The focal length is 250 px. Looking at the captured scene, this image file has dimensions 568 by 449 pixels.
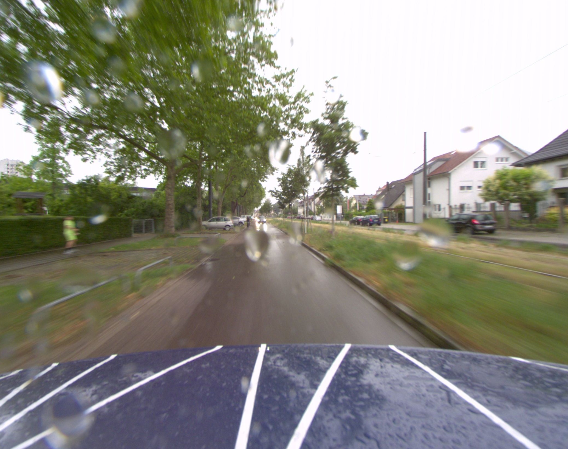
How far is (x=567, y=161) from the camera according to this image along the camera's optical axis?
24.8 m

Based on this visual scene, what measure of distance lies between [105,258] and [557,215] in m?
29.0

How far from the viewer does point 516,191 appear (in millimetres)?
23225

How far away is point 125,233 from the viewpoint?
1637 centimetres

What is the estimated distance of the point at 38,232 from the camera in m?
9.67

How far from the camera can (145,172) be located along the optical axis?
2421cm

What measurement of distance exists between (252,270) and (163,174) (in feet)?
79.4

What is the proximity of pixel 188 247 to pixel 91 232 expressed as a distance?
5591 millimetres

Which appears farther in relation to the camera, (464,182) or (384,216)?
(384,216)

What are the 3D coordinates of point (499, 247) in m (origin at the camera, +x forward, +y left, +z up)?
(12.23, -9.68, -1.05)

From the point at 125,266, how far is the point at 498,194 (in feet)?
97.9

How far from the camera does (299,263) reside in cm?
891

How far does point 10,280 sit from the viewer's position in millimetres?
6066

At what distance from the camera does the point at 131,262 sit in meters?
9.00

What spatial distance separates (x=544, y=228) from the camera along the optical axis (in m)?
19.5

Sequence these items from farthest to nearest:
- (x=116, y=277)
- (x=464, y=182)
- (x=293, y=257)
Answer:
(x=464, y=182) → (x=293, y=257) → (x=116, y=277)

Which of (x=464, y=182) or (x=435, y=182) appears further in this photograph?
(x=435, y=182)

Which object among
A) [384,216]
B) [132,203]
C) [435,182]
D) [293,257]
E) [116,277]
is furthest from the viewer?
[384,216]

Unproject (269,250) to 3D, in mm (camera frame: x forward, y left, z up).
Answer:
(11933, 781, -1258)

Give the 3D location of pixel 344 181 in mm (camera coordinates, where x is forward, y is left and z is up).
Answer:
(10408, -2396, 1762)

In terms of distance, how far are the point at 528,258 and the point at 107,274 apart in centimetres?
1439

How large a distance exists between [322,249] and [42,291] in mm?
9075

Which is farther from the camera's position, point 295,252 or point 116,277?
point 295,252
